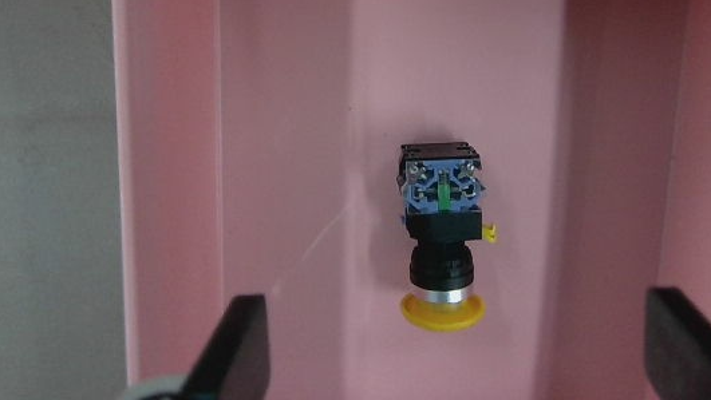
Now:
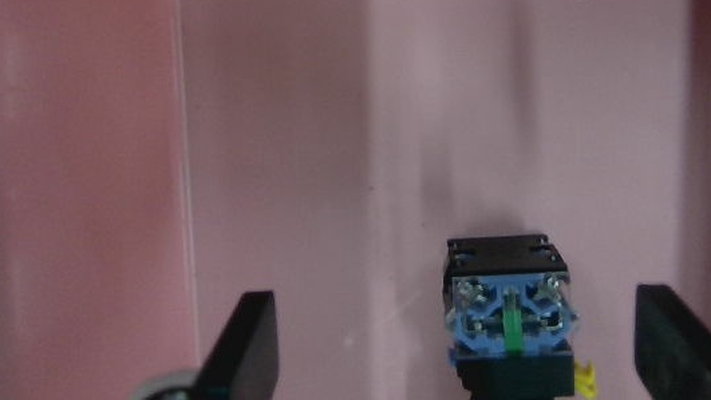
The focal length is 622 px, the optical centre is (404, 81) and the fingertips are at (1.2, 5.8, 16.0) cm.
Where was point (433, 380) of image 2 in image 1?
[388, 240]
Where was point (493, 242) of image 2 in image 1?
[432, 145]
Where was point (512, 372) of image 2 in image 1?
[442, 224]
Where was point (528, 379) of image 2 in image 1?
[452, 228]
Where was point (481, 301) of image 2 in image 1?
[424, 178]
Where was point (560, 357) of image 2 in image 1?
[473, 214]
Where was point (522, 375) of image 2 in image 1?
[448, 225]
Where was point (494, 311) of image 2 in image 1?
[432, 184]
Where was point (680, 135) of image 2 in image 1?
[558, 79]
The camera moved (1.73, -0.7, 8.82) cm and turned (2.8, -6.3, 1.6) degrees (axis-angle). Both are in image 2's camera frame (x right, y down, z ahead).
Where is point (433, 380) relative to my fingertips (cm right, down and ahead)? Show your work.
Match in image 1: (388, 240)
Lens distortion: small
Without the rotation = (388, 240) rotated by (-2.8, 6.3, -1.6) degrees = (462, 273)
Parallax in y = 273 - 380 = -107 px
Pixels from centre = 273 - 81 = 192 px
Depth = (focal length * move down - pixels from centre * move ahead) / parallax = (622 * (-0.7) - 192 * 8.82) / (-107) = (-435.4 - 1693.44) / (-107) = -2128.84 / (-107) = 19.9 cm
Right of the camera = (x - centre x) * depth / focal length = (433 - 404) * 19.9 / 622 = 0.9 cm
Down from the camera = (y - centre y) * depth / focal length = (380 - 81) * 19.9 / 622 = 9.6 cm
Offset = (right, down, depth) - fingertips = (0.9, 9.6, 19.9) - (1.2, 5.8, 16.0) = (-0.3, 3.8, 3.9) cm
Between the fingers? no
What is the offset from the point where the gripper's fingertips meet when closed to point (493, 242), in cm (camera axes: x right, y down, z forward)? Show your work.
Match in image 1: (432, 145)
Lens distortion: small
Without the rotation = (432, 145) rotated by (-2.8, 6.3, -1.6) degrees = (504, 175)
Parallax in y = 175 - 242 = -67 px
Pixels from centre = 175 - 81 = 94 px
Depth = (focal length * move down - pixels from centre * move ahead) / parallax = (622 * (-0.7) - 94 * 8.82) / (-67) = (-435.4 - 829.08) / (-67) = -1264.48 / (-67) = 18.9 cm
Right of the camera = (x - centre x) * depth / focal length = (493 - 404) * 18.9 / 622 = 2.7 cm
Down from the camera = (y - centre y) * depth / focal length = (242 - 81) * 18.9 / 622 = 4.9 cm
Offset = (right, down, depth) - fingertips = (2.7, 4.9, 18.9) - (1.2, 5.8, 16.0) = (1.5, -0.9, 2.9) cm
Between the fingers? no
